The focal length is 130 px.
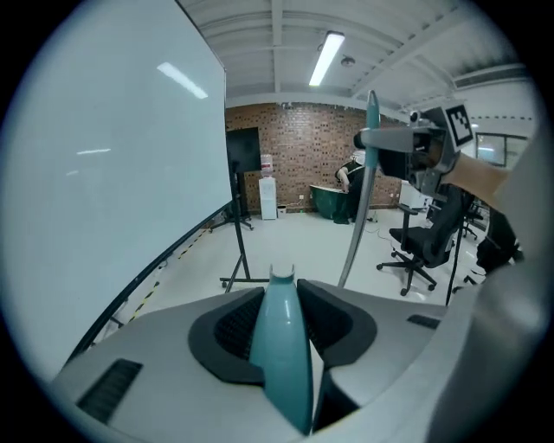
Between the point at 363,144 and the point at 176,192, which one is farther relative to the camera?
the point at 176,192

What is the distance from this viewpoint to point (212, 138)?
518 millimetres

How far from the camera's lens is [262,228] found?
227.5 cm

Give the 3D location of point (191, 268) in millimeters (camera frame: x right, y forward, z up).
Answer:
(-1013, 1314, -586)

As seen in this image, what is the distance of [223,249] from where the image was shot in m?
1.691

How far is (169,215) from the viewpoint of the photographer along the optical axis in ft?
0.984

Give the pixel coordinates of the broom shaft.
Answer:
[357, 227]

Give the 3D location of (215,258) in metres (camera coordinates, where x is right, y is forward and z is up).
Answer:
(-0.788, 1.506, -0.494)

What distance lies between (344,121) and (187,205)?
325.0cm

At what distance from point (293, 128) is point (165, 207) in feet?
9.099

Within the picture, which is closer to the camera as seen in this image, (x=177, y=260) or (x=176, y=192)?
(x=176, y=192)

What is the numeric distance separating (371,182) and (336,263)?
54.46 inches

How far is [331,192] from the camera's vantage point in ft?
7.280

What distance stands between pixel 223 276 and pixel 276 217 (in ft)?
5.378

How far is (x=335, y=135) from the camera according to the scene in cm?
234.2

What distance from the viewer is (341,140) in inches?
93.72

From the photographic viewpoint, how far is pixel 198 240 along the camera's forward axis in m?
1.920
